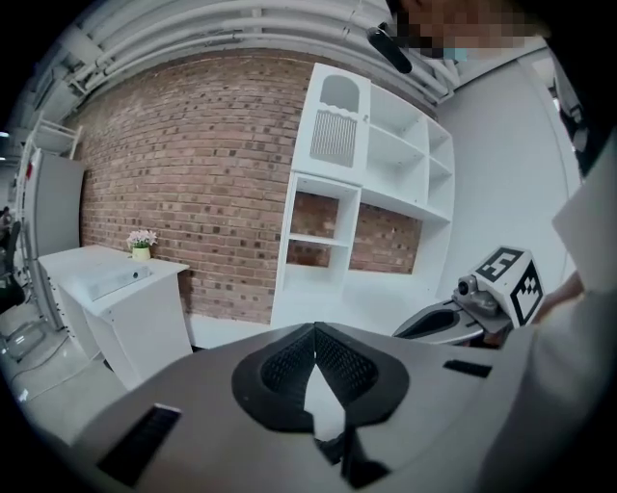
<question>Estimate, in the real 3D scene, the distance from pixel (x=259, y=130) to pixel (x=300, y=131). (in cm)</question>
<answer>Approximately 42.8 cm</answer>
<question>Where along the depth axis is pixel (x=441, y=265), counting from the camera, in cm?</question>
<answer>Approximately 73.9 cm</answer>
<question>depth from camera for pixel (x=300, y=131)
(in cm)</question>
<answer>Approximately 47.5 cm</answer>
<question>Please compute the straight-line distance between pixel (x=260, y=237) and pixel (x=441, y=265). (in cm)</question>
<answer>Approximately 114.0 cm</answer>
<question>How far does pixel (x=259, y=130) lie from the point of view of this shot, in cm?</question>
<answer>Approximately 70.7 cm</answer>
